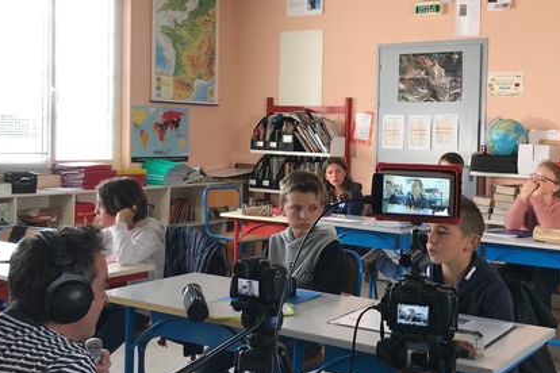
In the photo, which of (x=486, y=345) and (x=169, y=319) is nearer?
(x=486, y=345)

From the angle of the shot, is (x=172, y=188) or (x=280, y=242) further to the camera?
(x=172, y=188)

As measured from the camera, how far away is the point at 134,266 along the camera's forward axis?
3539mm

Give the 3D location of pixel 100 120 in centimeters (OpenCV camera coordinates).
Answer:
(-151, -55, 695)

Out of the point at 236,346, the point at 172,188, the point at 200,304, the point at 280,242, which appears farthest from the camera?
the point at 172,188

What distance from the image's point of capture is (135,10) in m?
7.03

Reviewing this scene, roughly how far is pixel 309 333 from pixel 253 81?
5812mm

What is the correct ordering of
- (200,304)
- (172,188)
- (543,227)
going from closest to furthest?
1. (200,304)
2. (543,227)
3. (172,188)

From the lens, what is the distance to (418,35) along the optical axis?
6.81 metres

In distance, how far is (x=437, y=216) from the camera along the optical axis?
184 cm

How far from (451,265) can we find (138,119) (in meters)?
4.94

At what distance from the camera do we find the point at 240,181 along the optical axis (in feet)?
25.3

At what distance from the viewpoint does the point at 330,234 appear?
3.20 meters

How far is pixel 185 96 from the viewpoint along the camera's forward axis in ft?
24.7

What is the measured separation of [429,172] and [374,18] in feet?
17.8

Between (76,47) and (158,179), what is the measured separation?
4.13ft

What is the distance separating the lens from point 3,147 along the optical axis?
619cm

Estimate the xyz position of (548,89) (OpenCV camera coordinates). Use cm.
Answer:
(207, -75, 617)

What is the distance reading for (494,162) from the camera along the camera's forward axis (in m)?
6.03

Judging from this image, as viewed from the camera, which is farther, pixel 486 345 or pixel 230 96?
pixel 230 96

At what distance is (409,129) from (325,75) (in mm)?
997

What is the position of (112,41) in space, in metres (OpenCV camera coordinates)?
(-1.41, -1.23, 6.99)

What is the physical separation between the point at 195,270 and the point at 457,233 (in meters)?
1.38
